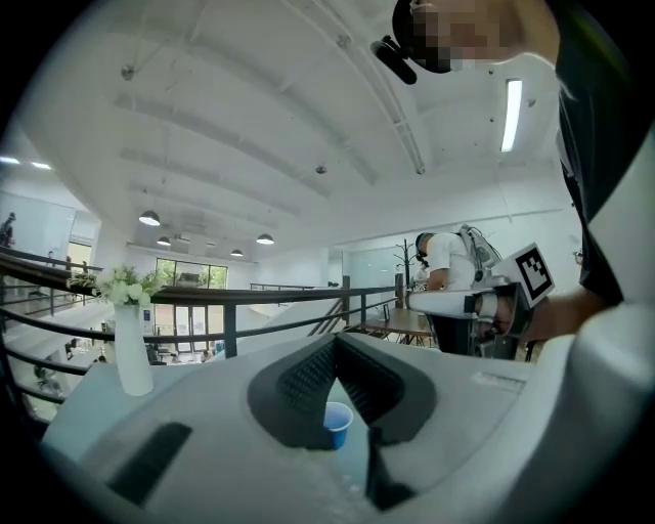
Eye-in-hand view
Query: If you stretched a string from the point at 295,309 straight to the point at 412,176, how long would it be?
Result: It comes to 392.4 cm.
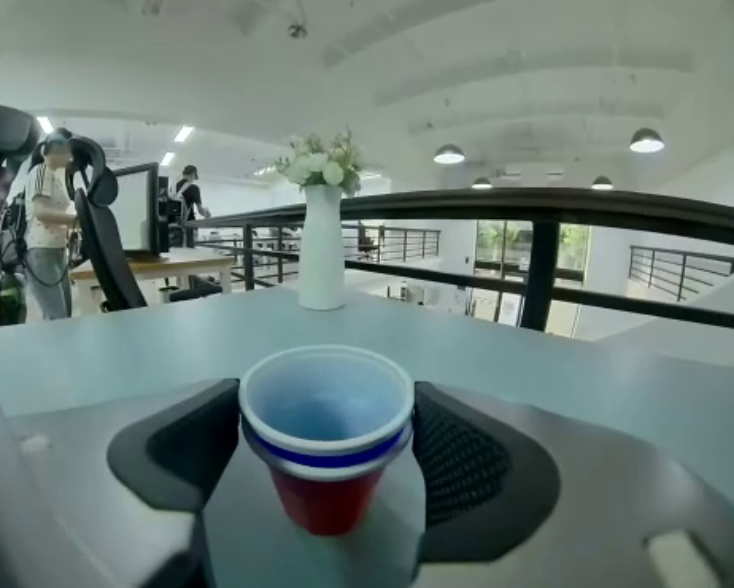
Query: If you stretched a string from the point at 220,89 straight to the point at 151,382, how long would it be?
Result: It comes to 362.7 cm.
